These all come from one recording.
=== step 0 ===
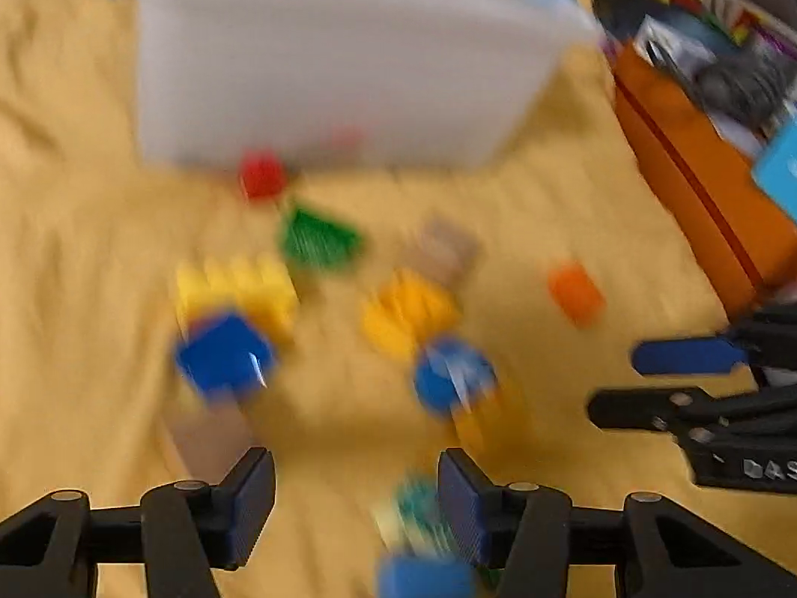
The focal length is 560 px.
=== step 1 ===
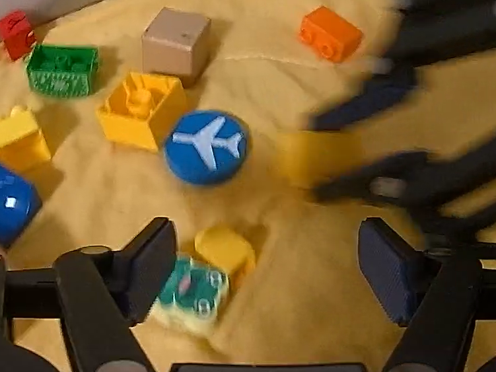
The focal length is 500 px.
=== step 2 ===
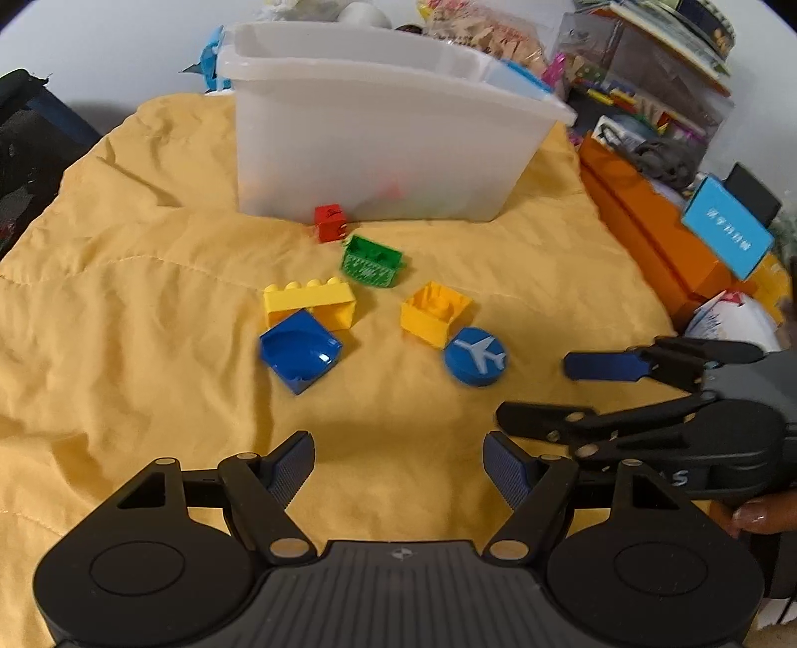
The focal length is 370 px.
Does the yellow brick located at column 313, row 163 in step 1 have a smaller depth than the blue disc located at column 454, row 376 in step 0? yes
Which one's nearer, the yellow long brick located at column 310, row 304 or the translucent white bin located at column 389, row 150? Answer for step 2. the yellow long brick
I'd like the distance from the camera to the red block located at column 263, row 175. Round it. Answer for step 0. 29 centimeters
